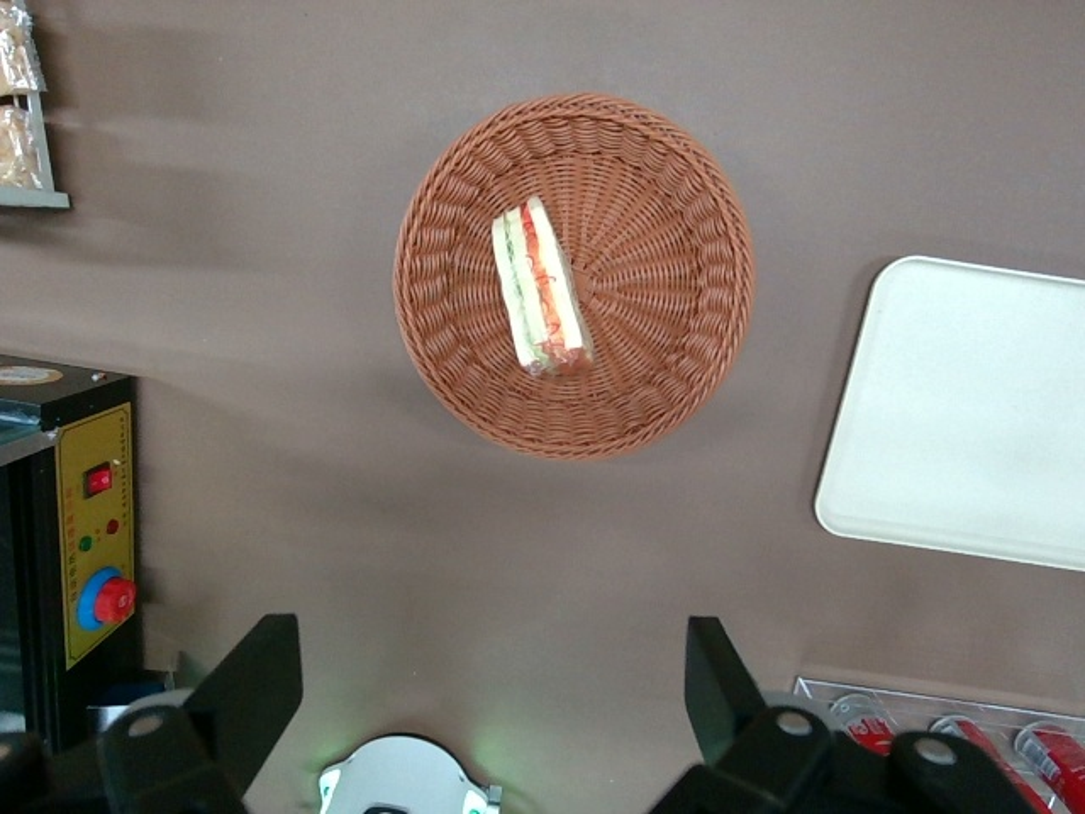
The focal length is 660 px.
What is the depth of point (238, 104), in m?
0.561
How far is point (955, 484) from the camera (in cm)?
61.9
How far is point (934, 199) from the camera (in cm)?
55.6
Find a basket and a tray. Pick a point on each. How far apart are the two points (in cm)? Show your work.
Basket: at (670, 273), depth ≈ 56.8 cm
Tray: at (967, 416), depth ≈ 60.2 cm
Offset across the image ≈ 30.6 cm
Depth offset = 60.2 - 56.8 = 3.4 cm
Straight-line distance = sqrt(offset across the image^2 + depth offset^2) = sqrt(30.6^2 + 3.4^2) = 30.8 cm
